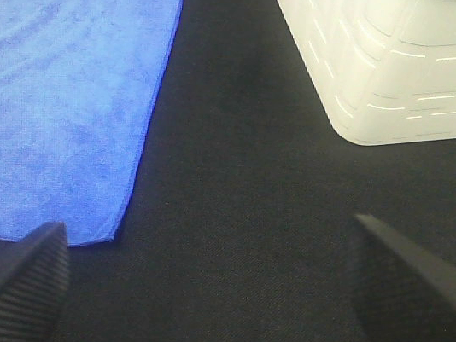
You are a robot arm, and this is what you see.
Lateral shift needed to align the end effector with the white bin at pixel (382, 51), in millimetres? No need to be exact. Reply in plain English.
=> Just about 150 mm right.
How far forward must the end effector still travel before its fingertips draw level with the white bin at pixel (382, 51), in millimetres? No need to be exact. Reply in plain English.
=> About 244 mm along the axis.
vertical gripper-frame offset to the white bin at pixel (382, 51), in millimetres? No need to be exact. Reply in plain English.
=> Nudge it 14 mm up.
